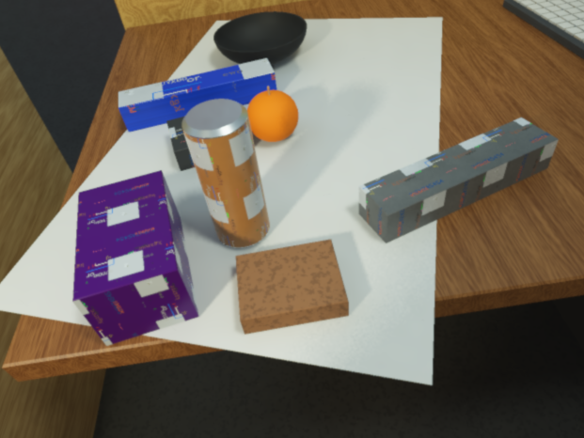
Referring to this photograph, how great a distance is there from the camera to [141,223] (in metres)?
0.379

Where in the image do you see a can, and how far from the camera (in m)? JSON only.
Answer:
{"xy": [228, 170], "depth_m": 0.365}

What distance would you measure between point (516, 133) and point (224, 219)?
0.985 feet

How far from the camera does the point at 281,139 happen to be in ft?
1.767

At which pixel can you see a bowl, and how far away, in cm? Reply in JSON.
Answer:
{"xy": [260, 37], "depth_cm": 74.7}

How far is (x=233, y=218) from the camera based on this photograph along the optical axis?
1.321 feet

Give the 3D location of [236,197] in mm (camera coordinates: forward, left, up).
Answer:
(386, 47, 18)

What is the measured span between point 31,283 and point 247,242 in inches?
8.29

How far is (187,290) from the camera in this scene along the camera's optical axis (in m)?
0.359

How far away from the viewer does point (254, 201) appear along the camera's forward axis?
1.315ft

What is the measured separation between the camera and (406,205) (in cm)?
40.0

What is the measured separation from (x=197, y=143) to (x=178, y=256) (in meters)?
0.091

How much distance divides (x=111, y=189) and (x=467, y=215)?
335 mm

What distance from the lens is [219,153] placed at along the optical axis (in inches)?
13.88

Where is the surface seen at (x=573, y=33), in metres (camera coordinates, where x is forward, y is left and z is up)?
(0.632, -0.388, 0.256)

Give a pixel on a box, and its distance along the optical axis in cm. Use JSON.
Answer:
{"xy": [193, 92], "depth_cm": 59.0}

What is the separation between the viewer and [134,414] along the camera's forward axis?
3.377 feet
